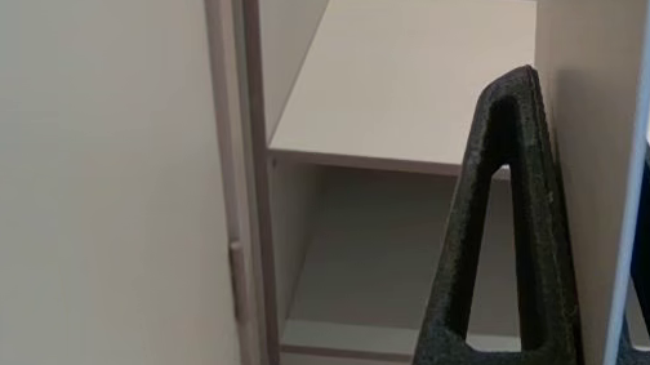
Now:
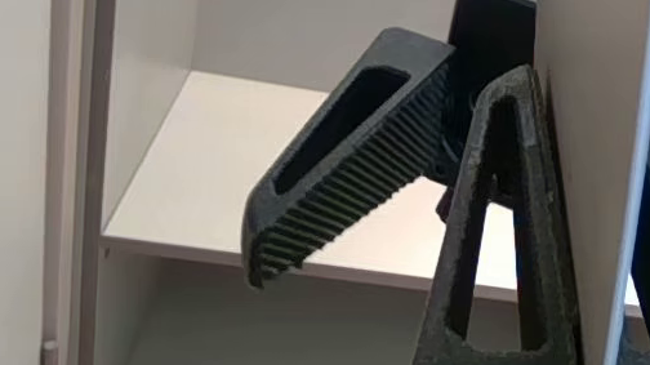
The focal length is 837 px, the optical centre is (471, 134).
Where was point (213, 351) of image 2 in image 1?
[379, 241]
